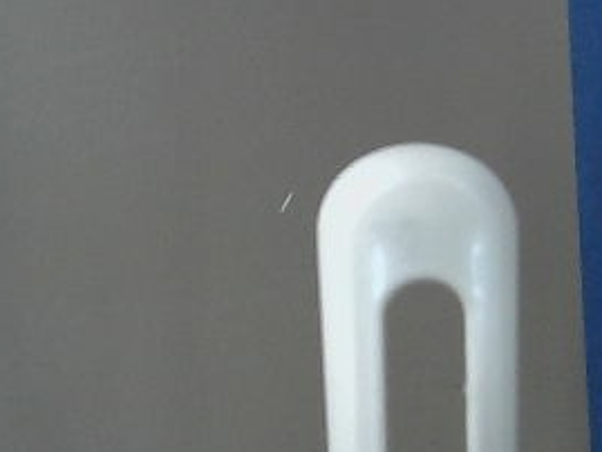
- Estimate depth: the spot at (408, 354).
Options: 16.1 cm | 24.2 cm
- 24.2 cm
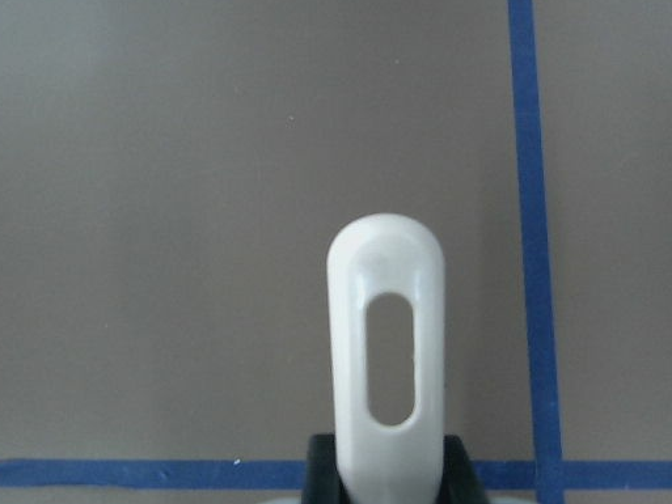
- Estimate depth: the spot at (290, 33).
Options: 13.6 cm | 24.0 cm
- 24.0 cm
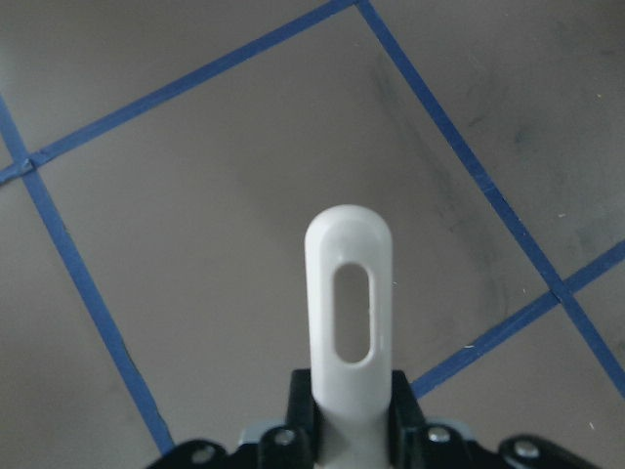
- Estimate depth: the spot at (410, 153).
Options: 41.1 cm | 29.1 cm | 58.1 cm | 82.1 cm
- 29.1 cm
